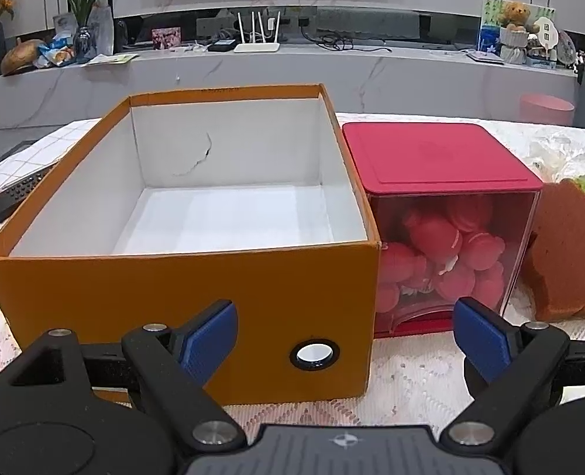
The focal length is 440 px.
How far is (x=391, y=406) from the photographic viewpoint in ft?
0.888

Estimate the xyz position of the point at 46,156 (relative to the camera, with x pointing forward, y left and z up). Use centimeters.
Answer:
(61.5, 39.8, 12.0)

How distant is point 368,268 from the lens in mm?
216

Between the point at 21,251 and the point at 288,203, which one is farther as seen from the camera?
the point at 288,203

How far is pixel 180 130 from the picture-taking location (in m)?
0.456

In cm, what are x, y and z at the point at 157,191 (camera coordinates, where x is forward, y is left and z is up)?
(49.1, 15.7, 5.1)

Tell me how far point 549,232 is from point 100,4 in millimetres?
2257

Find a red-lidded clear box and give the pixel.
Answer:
[443, 174]

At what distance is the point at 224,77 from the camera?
1.794 metres

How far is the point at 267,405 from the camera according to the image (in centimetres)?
27.4

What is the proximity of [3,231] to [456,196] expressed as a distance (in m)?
0.291

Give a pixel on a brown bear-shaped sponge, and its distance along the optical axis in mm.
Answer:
[568,256], 311 mm

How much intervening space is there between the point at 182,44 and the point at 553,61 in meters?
1.801

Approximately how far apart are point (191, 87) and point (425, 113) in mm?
1036

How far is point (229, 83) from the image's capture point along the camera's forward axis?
1805mm

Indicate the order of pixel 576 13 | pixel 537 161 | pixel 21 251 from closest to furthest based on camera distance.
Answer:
pixel 21 251, pixel 537 161, pixel 576 13

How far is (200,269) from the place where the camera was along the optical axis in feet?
0.692

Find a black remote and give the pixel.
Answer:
[13,198]

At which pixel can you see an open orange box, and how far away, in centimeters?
[179,285], 21.6 centimeters

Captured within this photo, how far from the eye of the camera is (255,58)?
173.4 cm

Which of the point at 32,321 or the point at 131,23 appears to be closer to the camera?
the point at 32,321
